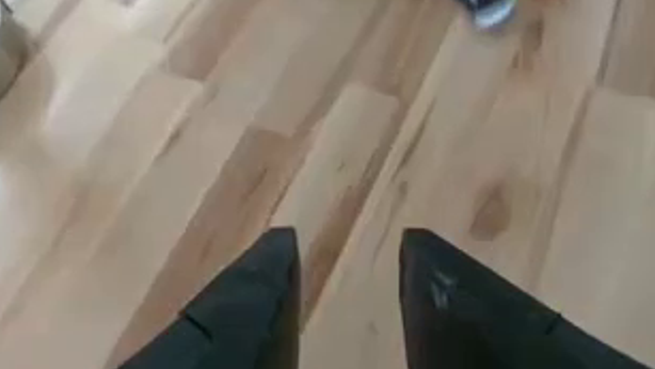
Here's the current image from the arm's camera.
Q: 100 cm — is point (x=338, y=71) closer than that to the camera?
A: yes
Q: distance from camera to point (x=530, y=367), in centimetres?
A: Its depth is about 6.9 cm.
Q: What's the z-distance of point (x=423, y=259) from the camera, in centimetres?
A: 9.5 cm from the camera.
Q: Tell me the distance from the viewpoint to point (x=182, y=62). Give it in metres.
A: Point (x=182, y=62) sits about 0.457 m away.
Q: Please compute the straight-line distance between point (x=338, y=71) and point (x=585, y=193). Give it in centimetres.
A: Somewhere around 16.3 cm.
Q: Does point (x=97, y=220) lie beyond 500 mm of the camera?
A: no
